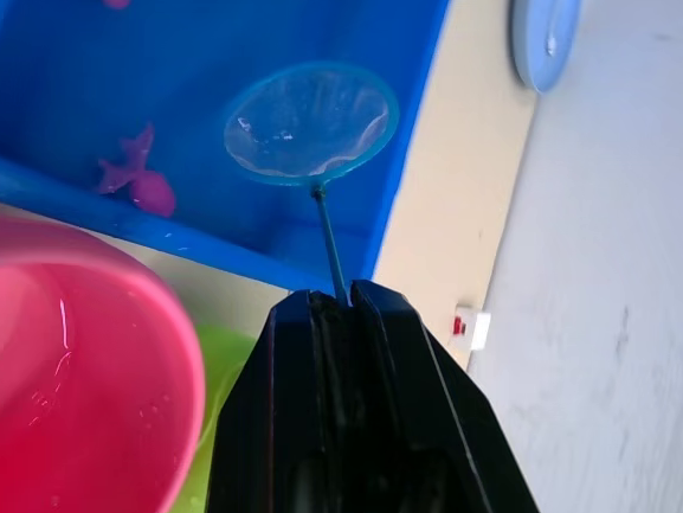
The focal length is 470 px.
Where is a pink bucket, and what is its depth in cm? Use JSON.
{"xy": [65, 372], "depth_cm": 18.5}
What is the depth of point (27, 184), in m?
0.11
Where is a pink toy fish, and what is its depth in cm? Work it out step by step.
Location: (153, 194)
Endpoints: (98, 188), (154, 171)
Apparent size = sqrt((154 - 98)^2 + (188 - 171)^2) = 59 px
Actual size ≈ 2.6 cm
Depth = focal length * actual size / apparent size = 470 * 2.6 / 59 = 20.7 cm
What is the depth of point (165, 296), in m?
0.14
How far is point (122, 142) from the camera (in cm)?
19.7
